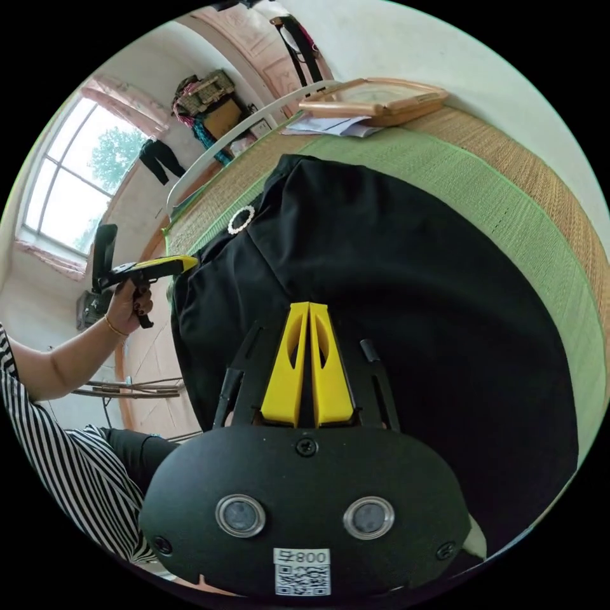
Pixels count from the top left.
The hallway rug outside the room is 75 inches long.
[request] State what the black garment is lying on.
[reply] A green and tan woven mat
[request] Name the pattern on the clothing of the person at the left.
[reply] Black and white stripes
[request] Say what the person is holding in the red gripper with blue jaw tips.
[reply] The gripper is black with yellow tips, and it is holding the black garment's edge.
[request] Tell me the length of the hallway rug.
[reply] The hallway rug is 75 inches long.
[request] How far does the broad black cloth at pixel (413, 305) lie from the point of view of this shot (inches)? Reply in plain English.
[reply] It's about 7.5 in away.
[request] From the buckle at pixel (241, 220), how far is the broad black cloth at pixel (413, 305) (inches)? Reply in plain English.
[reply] It's about 14.8 in.
